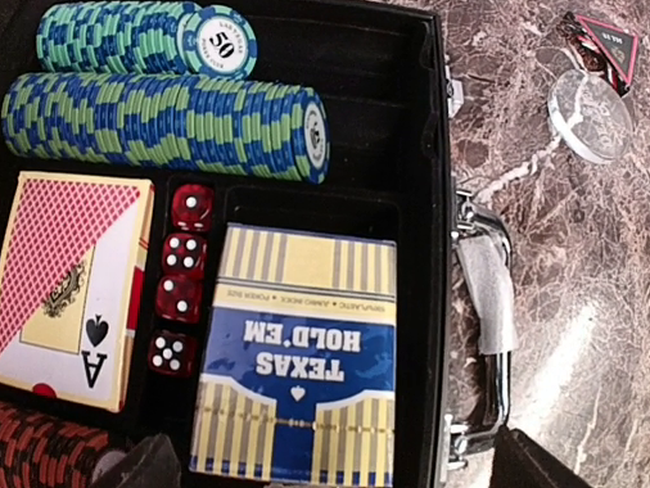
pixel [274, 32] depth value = 0.20 metres.
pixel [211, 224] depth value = 0.17 metres.
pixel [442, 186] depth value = 0.17 metres.
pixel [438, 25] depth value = 0.19 metres.
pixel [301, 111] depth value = 0.16 metres.
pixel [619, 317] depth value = 0.20 metres.
